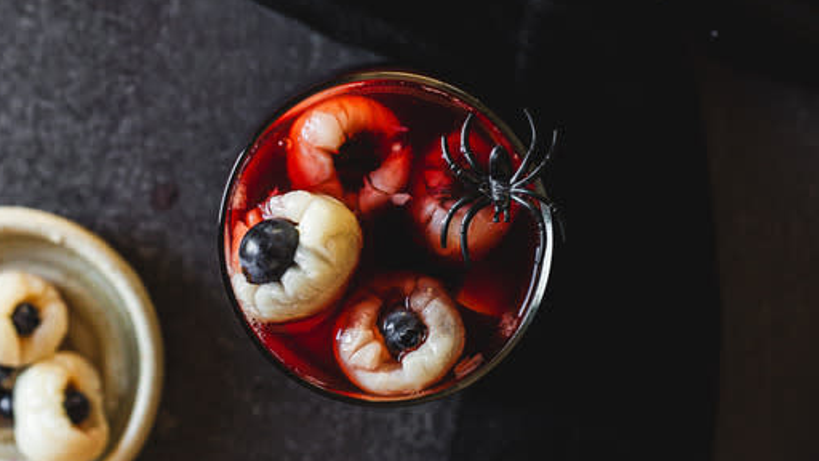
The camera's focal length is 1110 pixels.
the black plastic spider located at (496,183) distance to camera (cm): 24.6
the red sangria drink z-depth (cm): 26.0
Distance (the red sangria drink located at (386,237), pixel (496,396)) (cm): 11.7
